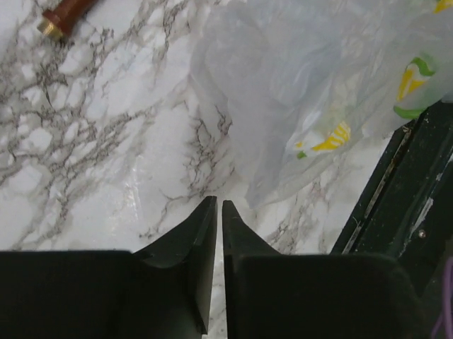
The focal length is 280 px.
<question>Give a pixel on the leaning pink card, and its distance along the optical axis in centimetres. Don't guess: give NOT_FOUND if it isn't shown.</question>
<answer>NOT_FOUND</answer>
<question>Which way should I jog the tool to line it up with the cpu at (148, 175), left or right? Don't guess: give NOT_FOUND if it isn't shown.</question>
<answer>NOT_FOUND</answer>
